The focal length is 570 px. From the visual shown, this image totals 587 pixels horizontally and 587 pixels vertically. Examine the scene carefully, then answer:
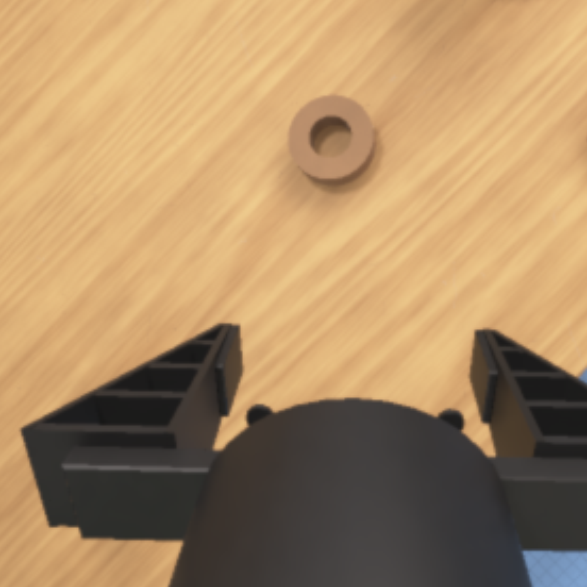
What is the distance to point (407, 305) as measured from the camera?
16.13 inches

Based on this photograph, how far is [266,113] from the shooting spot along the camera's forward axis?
0.45m

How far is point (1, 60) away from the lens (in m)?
0.51

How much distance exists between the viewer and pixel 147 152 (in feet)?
1.54
